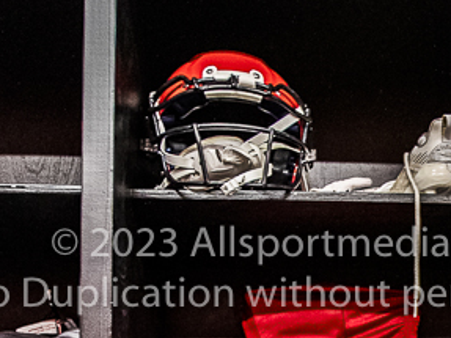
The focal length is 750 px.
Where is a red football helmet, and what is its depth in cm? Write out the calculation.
Position in the image: (230, 126)
Endpoints: (150, 104), (313, 153)
Apparent size = √((313 - 150)² + (153 - 104)²) = 170 px
Physical size ≈ 24.0 cm
Distance from the camera = focal length · physical size / apparent size = 750 · 24.0 / 170 = 105.9 cm
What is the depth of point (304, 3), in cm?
115.9
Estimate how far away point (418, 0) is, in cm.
113.9
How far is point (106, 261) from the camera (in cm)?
92.3
